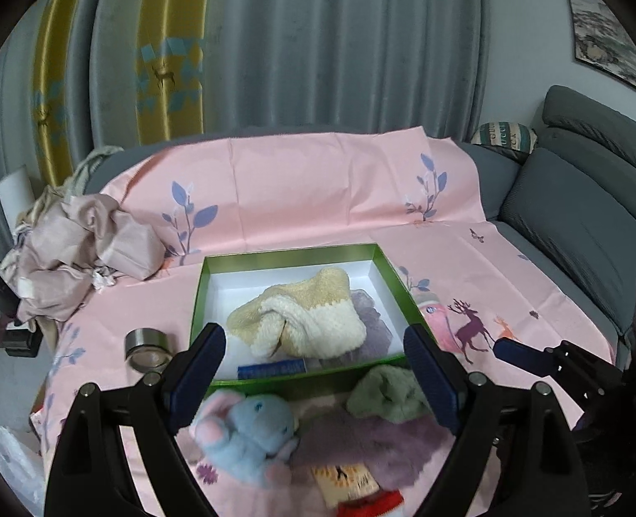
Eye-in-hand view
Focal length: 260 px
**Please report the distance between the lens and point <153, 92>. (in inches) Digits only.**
22.7

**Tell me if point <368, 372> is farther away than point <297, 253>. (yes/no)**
no

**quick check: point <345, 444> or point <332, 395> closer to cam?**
point <345, 444>

